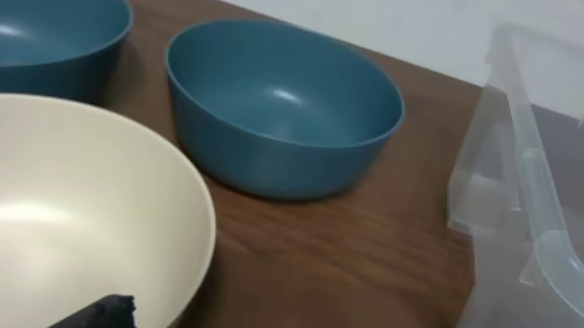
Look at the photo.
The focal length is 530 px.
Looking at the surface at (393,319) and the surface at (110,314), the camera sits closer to the surface at (110,314).
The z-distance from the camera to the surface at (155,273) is 280 mm.
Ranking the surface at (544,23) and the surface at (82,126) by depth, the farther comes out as the surface at (544,23).
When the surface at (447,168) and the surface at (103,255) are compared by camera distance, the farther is the surface at (447,168).
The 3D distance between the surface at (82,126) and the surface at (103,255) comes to 68 mm.
